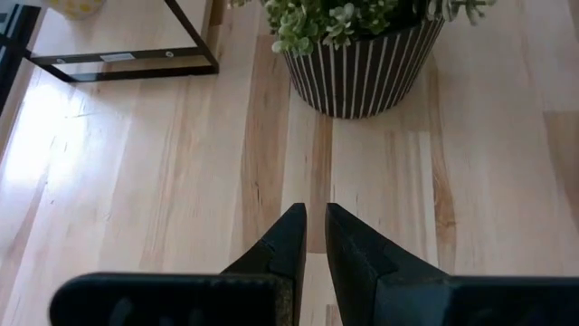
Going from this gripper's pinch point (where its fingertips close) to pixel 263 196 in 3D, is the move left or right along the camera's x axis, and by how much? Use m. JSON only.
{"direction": "left", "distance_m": 0.036}

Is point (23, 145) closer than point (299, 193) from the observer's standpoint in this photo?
No

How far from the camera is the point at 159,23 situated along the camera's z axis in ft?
0.98

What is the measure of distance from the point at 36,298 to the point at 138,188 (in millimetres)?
141

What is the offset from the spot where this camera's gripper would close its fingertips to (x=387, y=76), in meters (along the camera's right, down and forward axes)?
(0.060, -0.084, 0.104)

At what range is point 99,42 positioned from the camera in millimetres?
305

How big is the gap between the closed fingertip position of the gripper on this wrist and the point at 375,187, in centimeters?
16.4

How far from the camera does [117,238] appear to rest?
28.7cm

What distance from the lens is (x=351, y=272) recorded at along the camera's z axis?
2.87 inches

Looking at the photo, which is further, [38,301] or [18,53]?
[18,53]

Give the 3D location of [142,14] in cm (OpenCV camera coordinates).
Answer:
(-15.7, -15.9, 30.6)

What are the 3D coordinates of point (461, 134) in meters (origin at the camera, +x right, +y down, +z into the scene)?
(0.153, -0.028, 0.261)

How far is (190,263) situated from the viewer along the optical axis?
0.880 ft

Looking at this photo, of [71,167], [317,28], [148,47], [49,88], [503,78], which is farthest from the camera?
[49,88]

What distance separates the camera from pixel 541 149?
24.6 cm

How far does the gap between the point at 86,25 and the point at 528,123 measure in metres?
0.45

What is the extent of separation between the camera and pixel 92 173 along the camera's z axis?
314 mm

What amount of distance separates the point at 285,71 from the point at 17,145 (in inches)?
12.84

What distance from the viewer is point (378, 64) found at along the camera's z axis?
19.6 centimetres

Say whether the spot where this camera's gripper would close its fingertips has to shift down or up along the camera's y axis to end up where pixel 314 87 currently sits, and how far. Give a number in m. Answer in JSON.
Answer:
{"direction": "up", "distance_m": 0.084}

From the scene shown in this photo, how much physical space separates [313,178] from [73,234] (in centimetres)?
25.1

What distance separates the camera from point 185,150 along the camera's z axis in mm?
303

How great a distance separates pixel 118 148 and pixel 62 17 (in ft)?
0.52

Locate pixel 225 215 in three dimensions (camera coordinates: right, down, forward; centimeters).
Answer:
(-6.2, 4.6, 27.6)

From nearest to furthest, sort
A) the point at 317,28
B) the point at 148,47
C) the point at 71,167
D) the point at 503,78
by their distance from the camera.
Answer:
the point at 317,28 < the point at 503,78 < the point at 148,47 < the point at 71,167

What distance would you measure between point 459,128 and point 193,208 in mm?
259

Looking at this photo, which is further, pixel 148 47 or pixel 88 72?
pixel 88 72
